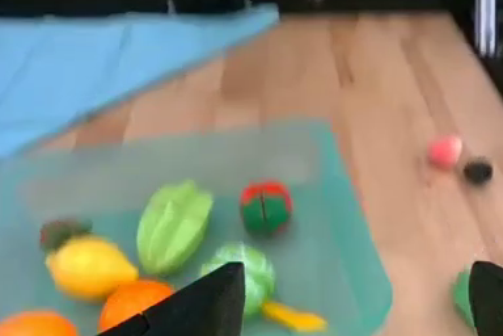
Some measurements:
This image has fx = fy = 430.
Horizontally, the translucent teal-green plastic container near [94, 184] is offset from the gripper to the left.
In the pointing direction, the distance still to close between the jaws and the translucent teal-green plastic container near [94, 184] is 23 cm.
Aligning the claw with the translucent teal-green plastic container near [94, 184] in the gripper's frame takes 18 cm to the left and 4 cm down.
